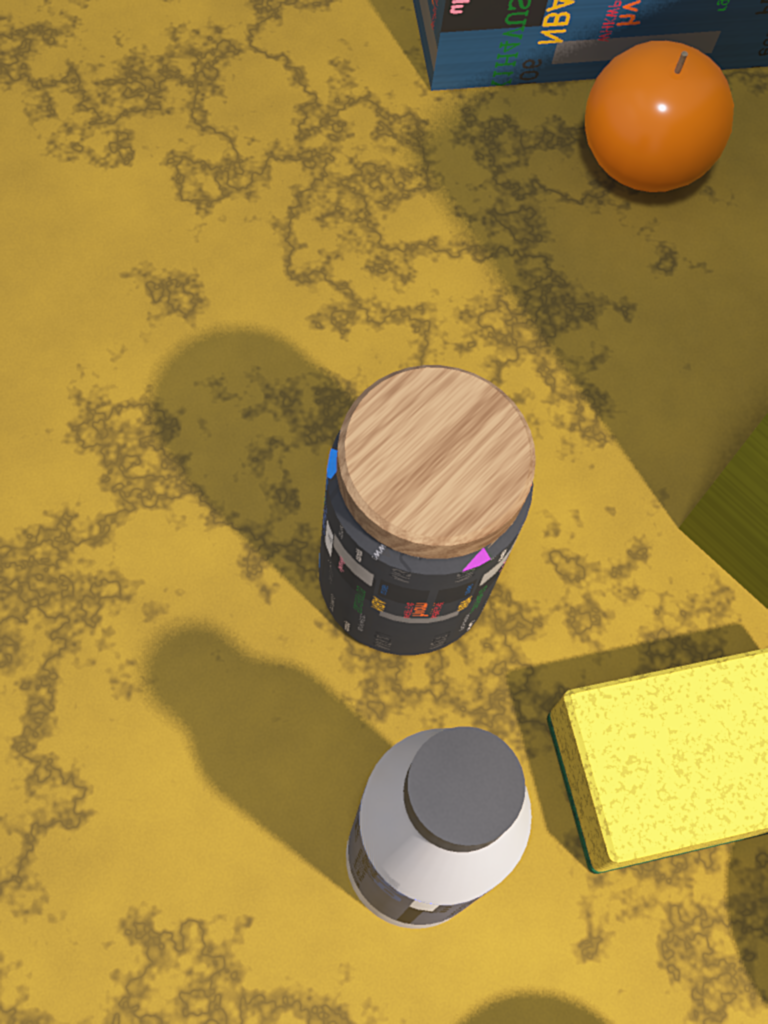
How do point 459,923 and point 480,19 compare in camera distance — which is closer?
point 459,923

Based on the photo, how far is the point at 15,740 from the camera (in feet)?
1.518

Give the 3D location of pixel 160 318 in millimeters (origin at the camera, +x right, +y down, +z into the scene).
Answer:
(-90, -78, 530)

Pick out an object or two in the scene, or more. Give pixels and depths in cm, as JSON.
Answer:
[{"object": "bottle", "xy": [438, 825], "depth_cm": 32.9}]

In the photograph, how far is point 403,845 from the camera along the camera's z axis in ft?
1.156

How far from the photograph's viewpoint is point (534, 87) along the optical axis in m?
0.589

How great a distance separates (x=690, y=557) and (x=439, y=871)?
0.668 ft

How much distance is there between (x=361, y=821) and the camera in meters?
0.375

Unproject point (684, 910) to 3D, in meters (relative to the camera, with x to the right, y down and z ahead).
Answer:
(0.104, 0.139, 0.458)

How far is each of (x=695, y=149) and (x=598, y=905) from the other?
0.297 m

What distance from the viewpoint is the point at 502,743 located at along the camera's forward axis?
338mm

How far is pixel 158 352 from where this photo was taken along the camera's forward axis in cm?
52.5

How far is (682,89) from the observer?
0.524 meters

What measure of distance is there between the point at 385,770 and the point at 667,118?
11.78 inches

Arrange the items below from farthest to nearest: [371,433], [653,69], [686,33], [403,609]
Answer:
[686,33] → [653,69] → [403,609] → [371,433]

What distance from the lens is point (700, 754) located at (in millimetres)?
444

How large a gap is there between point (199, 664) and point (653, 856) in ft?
0.565

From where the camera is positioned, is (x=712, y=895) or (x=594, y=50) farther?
(x=594, y=50)
